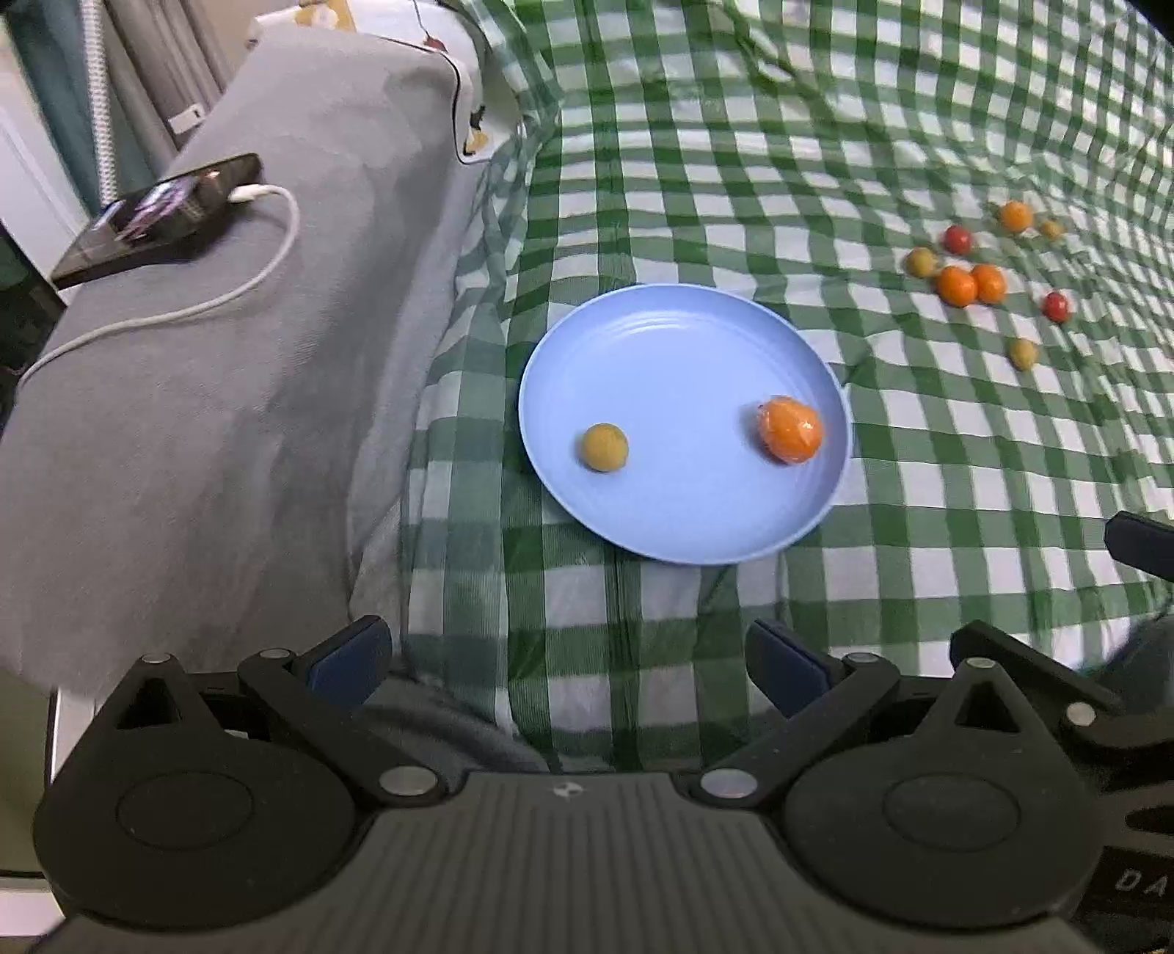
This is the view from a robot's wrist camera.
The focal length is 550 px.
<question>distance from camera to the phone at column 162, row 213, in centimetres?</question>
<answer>20.4 centimetres</answer>
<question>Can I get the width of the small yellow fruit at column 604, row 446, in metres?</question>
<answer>0.027 metres</answer>
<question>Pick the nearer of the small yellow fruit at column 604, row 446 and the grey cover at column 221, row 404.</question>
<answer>the grey cover</answer>
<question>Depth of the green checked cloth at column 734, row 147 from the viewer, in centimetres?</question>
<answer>46.0 centimetres</answer>
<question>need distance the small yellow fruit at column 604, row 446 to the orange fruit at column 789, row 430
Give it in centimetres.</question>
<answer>10.8 centimetres</answer>
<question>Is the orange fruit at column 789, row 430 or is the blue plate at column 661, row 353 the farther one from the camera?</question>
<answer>the blue plate</answer>
